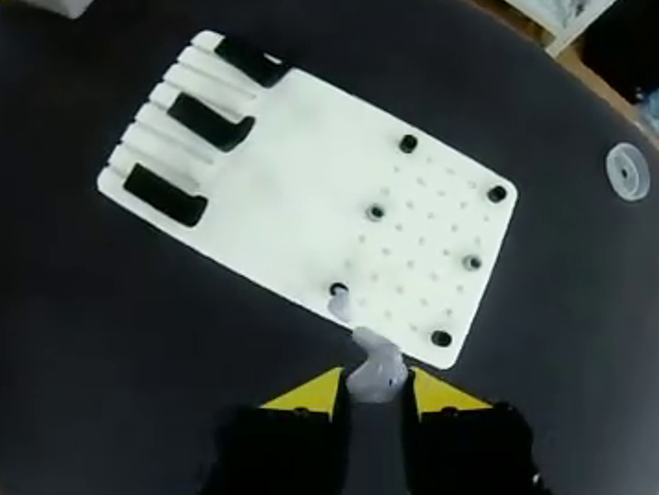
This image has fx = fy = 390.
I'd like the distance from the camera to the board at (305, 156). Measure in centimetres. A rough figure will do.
Around 28 centimetres.
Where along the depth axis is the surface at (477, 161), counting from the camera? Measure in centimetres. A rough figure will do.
I'd estimate 30 centimetres.
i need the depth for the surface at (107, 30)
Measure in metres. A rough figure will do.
Its depth is about 0.28 metres.
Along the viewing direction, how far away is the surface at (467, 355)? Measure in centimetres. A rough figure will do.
Estimated at 28 centimetres.
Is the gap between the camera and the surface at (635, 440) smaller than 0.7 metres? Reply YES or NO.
YES
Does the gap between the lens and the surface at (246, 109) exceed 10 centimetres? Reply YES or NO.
YES
